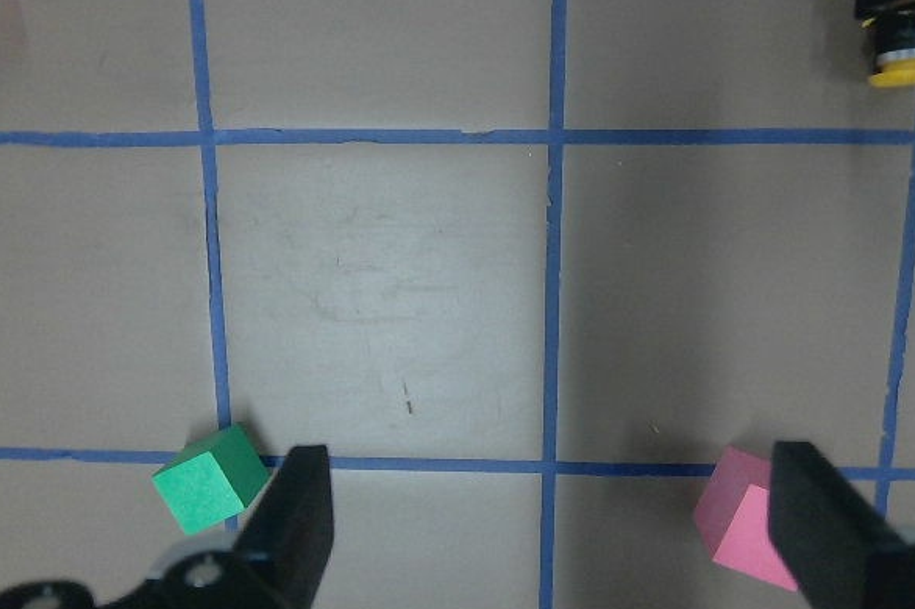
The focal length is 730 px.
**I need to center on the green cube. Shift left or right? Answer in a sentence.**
With the gripper as reference, the green cube sits to the left.

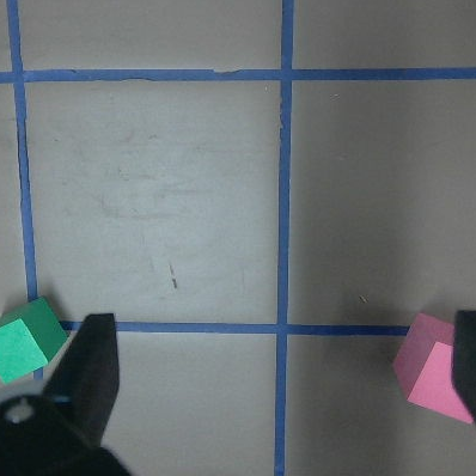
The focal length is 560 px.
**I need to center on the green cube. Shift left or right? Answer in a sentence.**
With the gripper as reference, the green cube sits to the left.

